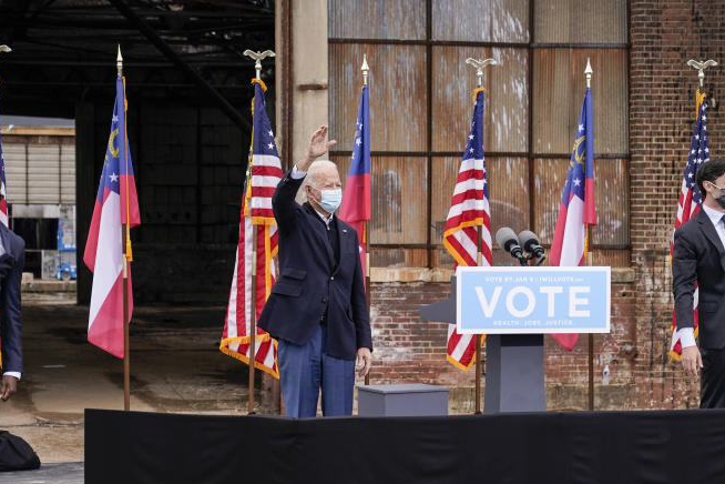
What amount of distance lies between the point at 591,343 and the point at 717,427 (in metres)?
7.16

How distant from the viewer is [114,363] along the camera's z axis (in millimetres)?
20573

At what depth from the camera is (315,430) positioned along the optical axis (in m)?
5.60

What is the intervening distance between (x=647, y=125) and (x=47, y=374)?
9.40 m

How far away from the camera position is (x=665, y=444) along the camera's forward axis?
606 centimetres

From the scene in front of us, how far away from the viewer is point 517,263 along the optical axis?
15891 millimetres

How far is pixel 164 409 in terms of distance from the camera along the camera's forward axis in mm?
15573

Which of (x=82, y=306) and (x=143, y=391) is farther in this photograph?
(x=82, y=306)

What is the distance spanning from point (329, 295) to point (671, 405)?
28.7 feet

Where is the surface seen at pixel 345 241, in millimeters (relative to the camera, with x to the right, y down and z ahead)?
(-103, -3, 7820)

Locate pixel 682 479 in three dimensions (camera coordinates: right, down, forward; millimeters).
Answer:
(1485, 1099, 6059)

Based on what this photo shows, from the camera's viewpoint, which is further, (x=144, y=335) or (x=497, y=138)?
(x=144, y=335)

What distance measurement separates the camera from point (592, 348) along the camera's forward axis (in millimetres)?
13891

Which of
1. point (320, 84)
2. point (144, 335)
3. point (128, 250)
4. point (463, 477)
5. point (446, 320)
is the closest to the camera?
point (463, 477)

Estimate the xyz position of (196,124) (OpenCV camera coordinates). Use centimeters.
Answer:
(-462, -326, 3655)

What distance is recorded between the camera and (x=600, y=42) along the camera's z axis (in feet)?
51.5

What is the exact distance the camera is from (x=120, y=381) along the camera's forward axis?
18.4 meters

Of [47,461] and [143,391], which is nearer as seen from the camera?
[47,461]

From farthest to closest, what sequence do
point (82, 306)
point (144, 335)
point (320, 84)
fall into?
point (82, 306) > point (144, 335) > point (320, 84)

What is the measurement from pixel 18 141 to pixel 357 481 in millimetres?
49083

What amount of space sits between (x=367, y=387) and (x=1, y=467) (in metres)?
4.73

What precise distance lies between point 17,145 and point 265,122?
41.9 metres

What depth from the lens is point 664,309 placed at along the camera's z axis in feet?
50.9
